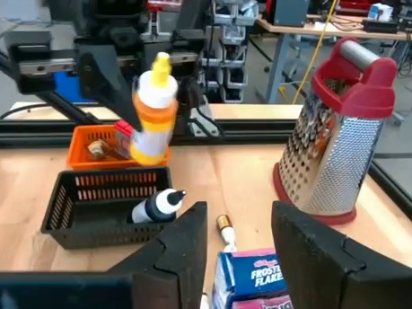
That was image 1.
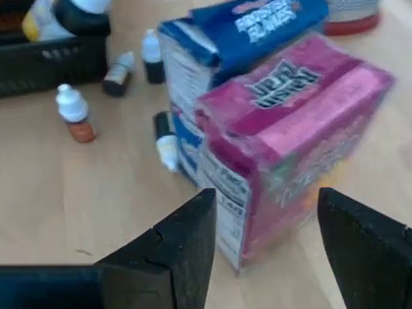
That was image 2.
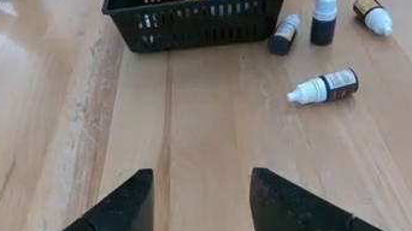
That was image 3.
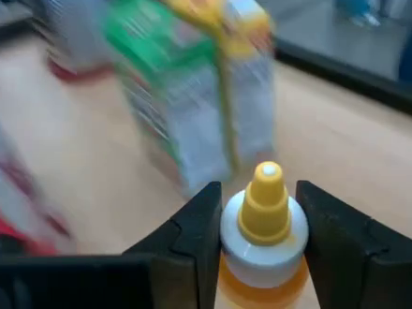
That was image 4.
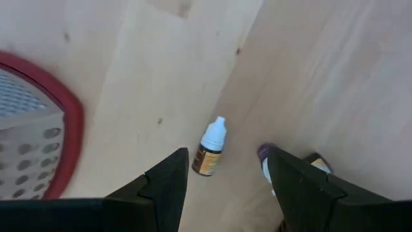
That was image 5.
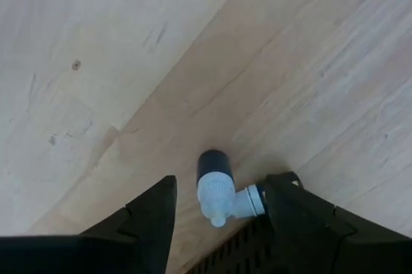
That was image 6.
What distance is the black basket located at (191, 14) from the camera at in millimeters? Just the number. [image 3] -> 328
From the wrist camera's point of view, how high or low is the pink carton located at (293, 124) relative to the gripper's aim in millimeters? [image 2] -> 24 up
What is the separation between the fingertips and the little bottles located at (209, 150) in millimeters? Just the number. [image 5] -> 48
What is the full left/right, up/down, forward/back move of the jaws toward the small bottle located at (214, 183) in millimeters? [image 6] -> 2 to the left, 0 down and 0 forward
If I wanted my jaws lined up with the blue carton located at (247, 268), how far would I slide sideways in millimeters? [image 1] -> 19 to the right
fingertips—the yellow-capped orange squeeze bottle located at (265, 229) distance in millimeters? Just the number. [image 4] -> 28
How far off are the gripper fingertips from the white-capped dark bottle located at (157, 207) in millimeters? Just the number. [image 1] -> 243
